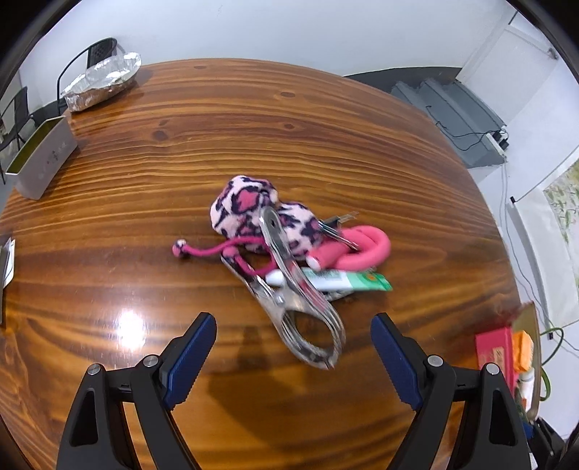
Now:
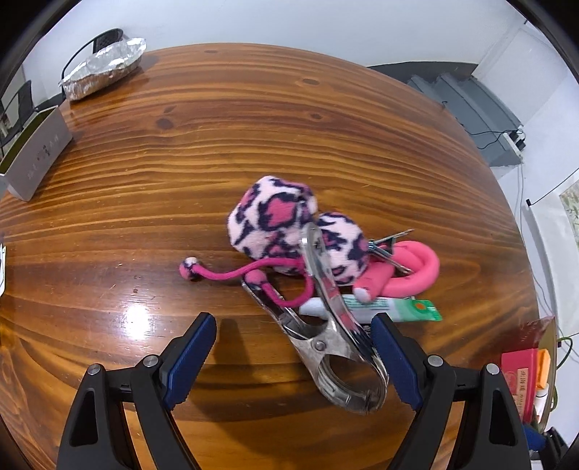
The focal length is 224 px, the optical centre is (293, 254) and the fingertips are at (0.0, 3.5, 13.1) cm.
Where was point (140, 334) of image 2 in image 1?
[138, 304]
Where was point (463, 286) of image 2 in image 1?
[426, 269]
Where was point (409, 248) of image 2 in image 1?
[363, 231]
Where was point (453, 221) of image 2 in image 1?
[417, 212]
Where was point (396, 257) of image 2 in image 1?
[346, 236]
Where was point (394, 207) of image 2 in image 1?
[355, 201]
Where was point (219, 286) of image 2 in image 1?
[203, 262]
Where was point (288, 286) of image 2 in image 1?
[258, 261]
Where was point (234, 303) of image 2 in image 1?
[215, 275]
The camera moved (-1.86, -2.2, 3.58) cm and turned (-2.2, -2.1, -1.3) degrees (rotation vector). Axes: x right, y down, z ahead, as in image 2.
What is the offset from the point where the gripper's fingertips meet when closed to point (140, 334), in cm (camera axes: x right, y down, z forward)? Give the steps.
In image 1: (138, 304)
Lens distortion: too large to triangulate
Estimated depth ≈ 11.3 cm
Right of the camera ≈ -9.9 cm
Down from the camera ≈ 5.2 cm
Offset = (right, down, depth) − fingertips = (-9.9, 5.2, 11.3) − (0.0, 3.5, 13.1) = (-9.9, 1.7, -1.8) cm
Would closing now pinch that exact spot? no
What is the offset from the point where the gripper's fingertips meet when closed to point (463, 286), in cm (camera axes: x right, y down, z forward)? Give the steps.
In image 1: (426, 269)
Lens distortion: too large to triangulate
Estimated depth ≈ 18.8 cm
Right of the camera ≈ 18.3 cm
Down from the camera ≈ 3.5 cm
Offset = (right, down, depth) − fingertips = (18.3, 3.5, 18.8) − (0.0, 3.5, 13.1) = (18.3, 0.0, 5.7) cm
Would closing now pinch that exact spot? no
